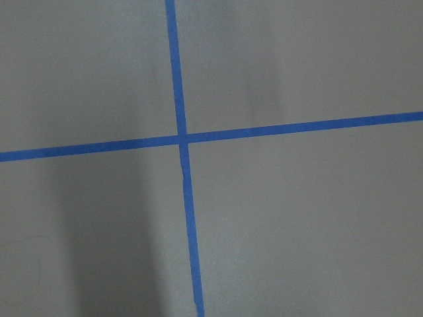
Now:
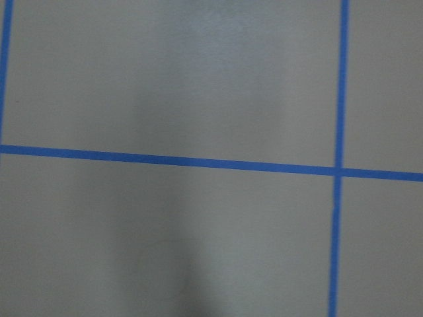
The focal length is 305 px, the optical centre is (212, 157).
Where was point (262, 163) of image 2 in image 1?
[97, 143]
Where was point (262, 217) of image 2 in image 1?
[107, 201]
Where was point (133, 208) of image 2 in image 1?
out of view
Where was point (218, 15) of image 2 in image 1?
out of view
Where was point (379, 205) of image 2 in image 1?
[230, 166]
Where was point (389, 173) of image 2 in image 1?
[236, 131]
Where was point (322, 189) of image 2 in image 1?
[167, 160]
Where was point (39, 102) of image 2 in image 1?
out of view
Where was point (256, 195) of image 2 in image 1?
[97, 178]
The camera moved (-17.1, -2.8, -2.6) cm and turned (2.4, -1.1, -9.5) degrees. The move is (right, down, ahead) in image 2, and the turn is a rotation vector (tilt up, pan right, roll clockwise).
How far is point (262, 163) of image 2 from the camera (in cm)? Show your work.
Same point in image 1: (97, 143)
Lens distortion: small
Without the rotation = (97, 143) rotated by (-2.4, 1.1, 9.5) degrees = (107, 138)
Disparity in x = 107 - 262 = -155 px
Pixels from centre = 107 - 212 = -105 px
Depth = (focal length * move right - pixels from centre * move ahead) / disparity = (305 * (-17.1) - (-105) * (-2.6)) / (-155) = (-5215.5 - 273) / (-155) = -5488.5 / (-155) = 35.4 cm
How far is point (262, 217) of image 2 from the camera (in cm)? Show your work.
Same point in image 1: (107, 201)
Lens distortion: small
Without the rotation = (107, 201) rotated by (-2.4, 1.1, 9.5) degrees = (106, 196)
Disparity in x = 106 - 262 = -156 px
Pixels from centre = 106 - 212 = -106 px
Depth = (focal length * move right - pixels from centre * move ahead) / disparity = (305 * (-17.1) - (-106) * (-2.6)) / (-156) = (-5215.5 - 275.6) / (-156) = -5491.1 / (-156) = 35.2 cm
